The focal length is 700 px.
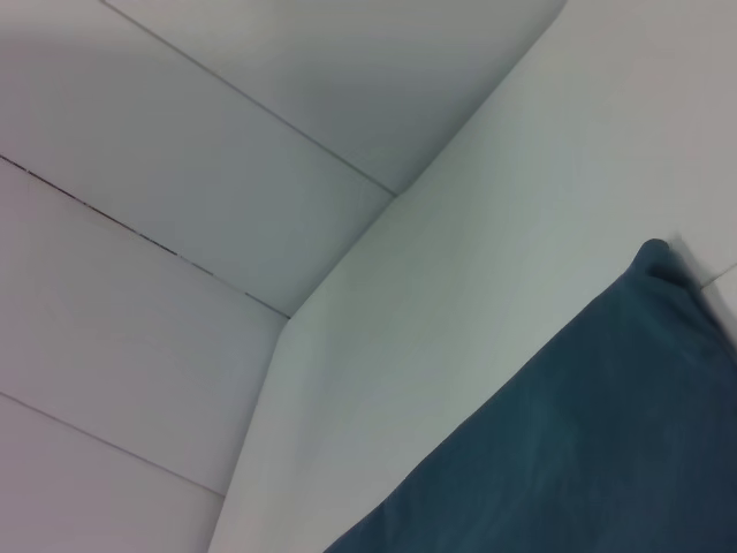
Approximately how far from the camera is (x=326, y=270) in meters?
1.252

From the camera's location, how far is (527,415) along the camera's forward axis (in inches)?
19.36

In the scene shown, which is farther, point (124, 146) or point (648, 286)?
point (124, 146)

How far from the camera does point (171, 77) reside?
40.66 inches

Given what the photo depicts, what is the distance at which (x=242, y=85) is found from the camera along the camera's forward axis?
40.37 inches

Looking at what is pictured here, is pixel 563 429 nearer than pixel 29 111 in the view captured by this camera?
Yes

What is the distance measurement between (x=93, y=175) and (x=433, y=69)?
594 millimetres

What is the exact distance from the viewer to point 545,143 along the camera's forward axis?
71.8cm

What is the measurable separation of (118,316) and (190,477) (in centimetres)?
28.8

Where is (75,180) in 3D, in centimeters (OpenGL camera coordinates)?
(-50.1, 16.6, -117.6)

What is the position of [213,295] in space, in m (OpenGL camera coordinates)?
(-0.297, -0.029, -1.280)

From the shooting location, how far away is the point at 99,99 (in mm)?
1073

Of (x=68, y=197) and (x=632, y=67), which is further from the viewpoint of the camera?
(x=68, y=197)

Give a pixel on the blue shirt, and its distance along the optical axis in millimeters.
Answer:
(577, 449), 426 millimeters

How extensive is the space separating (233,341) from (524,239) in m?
0.745

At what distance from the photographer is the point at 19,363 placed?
1014 millimetres

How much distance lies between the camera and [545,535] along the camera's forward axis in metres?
0.408

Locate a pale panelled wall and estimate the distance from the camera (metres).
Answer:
[173, 173], 1.146 metres

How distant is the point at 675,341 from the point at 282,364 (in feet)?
2.887
